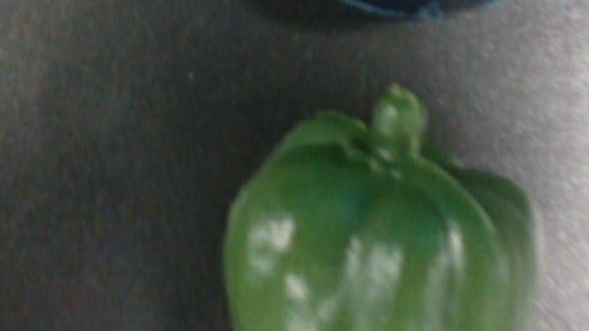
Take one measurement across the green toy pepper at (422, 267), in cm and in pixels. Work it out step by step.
Physical size ≈ 4.5 cm
Edge pixels: (223, 267), (535, 267)
Size in pixels = 535 − 223 = 312 px
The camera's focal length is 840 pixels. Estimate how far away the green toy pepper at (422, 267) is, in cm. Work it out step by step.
Distance = focal length × physical size / size in pixels = 840 × 4.5 / 312 = 12.1 cm
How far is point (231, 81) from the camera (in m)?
0.16
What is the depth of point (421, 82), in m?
0.15
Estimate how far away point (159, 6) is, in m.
0.16
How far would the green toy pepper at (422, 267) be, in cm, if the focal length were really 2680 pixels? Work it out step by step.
Distance = focal length × physical size / size in pixels = 2680 × 4.5 / 312 = 38.7 cm
